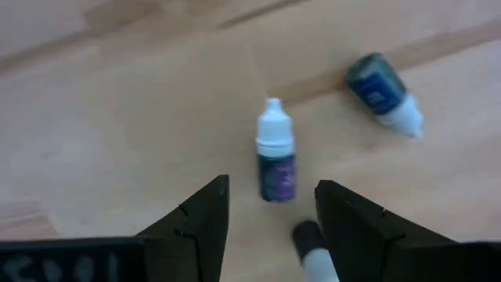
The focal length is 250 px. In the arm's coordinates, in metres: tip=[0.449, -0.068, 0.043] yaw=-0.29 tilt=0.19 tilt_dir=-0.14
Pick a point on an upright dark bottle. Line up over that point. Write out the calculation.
Upright dark bottle: pixel (275, 153)
Going straight down, the gripper lands at: (271, 178)
Offset right in the image ≈ 0.003 m
Offset up in the image ≈ 0.012 m
Image right, in the arm's axes = (cos(yaw), sin(yaw)) = (cos(-0.29), sin(-0.29)) = (0.958, -0.286)
Image up, in the arm's axes = (-sin(yaw), cos(yaw)) = (0.286, 0.958)
Move = offset right * image right + offset up * image up = 0.003 * (0.958, -0.286) + 0.012 * (0.286, 0.958) = (0.006, 0.011) m
Goal = tip + move = (0.449, -0.068) + (0.006, 0.011) = (0.455, -0.057) m
Length of the move = sqrt(0.006^2 + 0.011^2) = 0.013 m
Lined up before moving (within 0.02 m)? 0.013 < 0.02, so yes
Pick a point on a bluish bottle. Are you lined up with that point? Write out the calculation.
Bluish bottle: pixel (382, 84)
Going straight down, the gripper lands at: (271, 178)
Offset right in the image ≈ 0.047 m
Offset up in the image ≈ 0.042 m
Image right, in the arm's axes = (cos(yaw), sin(yaw)) = (cos(-0.29), sin(-0.29)) = (0.958, -0.286)
Image up, in the arm's axes = (-sin(yaw), cos(yaw)) = (0.286, 0.958)
Move = offset right * image right + offset up * image up = 0.047 * (0.958, -0.286) + 0.042 * (0.286, 0.958) = (0.057, 0.027) m
Goal = tip + move = (0.449, -0.068) + (0.057, 0.027) = (0.506, -0.041) m
Length of the move = sqrt(0.057^2 + 0.027^2) = 0.063 m
Lined up (within 0.02 m)? 0.063 >= 0.02, so no
